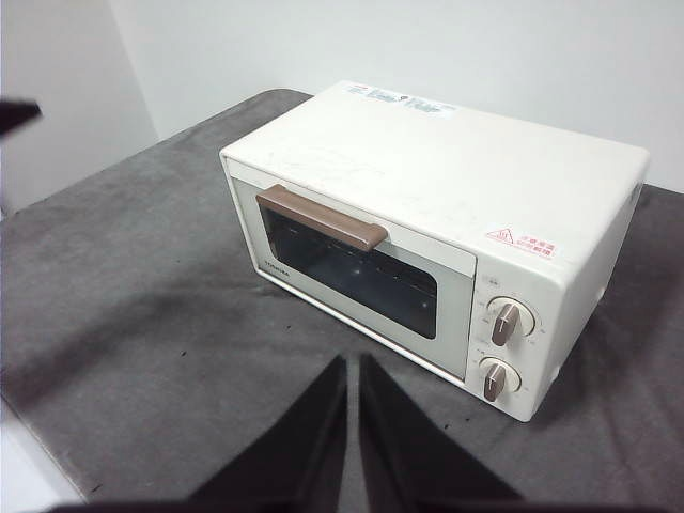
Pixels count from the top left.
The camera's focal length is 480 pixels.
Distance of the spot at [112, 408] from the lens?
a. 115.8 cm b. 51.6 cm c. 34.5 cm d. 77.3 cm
b. 51.6 cm

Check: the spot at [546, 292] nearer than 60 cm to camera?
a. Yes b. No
a. Yes

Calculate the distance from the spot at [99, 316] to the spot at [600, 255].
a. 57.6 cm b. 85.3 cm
a. 57.6 cm

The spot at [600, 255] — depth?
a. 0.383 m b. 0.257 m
a. 0.383 m

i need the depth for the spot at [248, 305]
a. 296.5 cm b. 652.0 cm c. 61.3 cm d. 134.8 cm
c. 61.3 cm

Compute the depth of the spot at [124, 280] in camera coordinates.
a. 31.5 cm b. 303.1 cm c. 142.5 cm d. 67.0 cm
d. 67.0 cm

